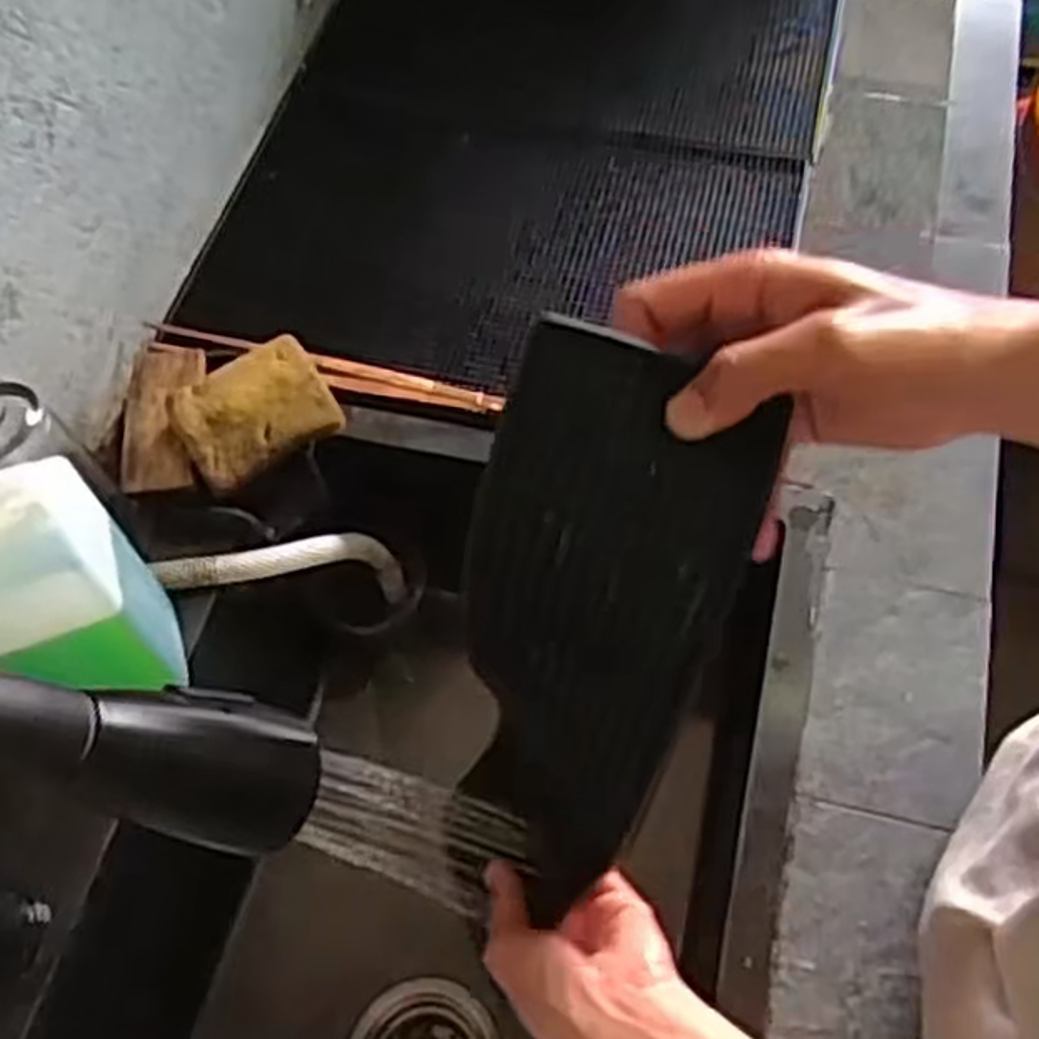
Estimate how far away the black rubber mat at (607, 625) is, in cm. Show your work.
Opposite edges: (695, 365), (523, 882)
True size: about 23.0 cm
Size in the image = sqrt((695 - 523)^2 + (882 - 365)^2) = 545 px
Focal length: about 1130 px
Depth = focal length * true size / size in the image = 1130 * 23.0 / 545 = 47.7 cm
